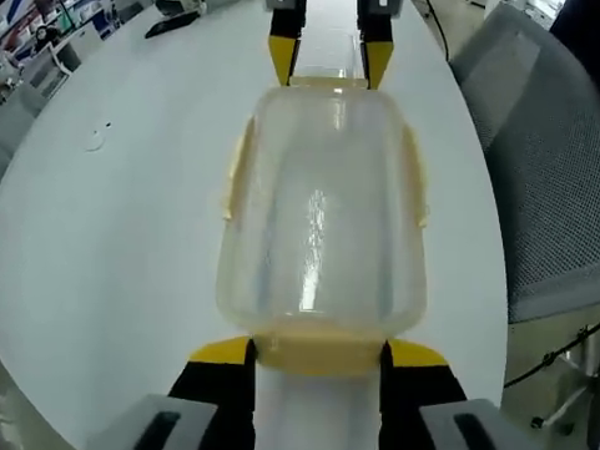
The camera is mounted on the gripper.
Input: Let me know the depth of the point at (x=245, y=121).
Output: 311 millimetres
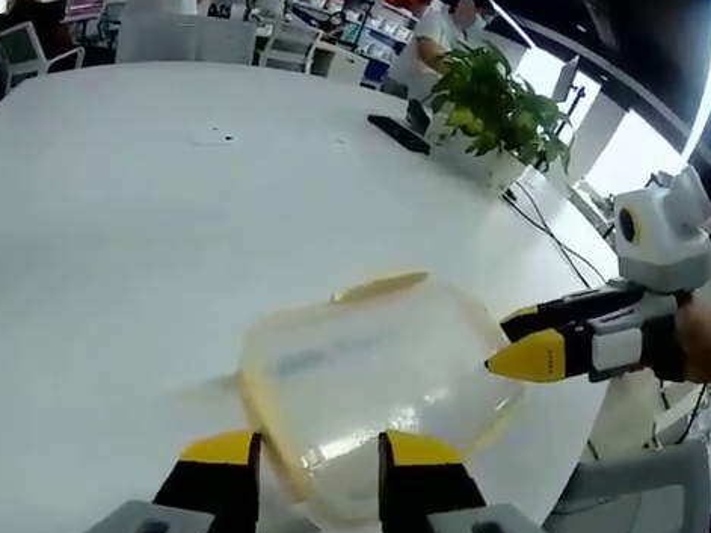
Input: Let me know the depth of the point at (x=174, y=55).
Output: 688 millimetres
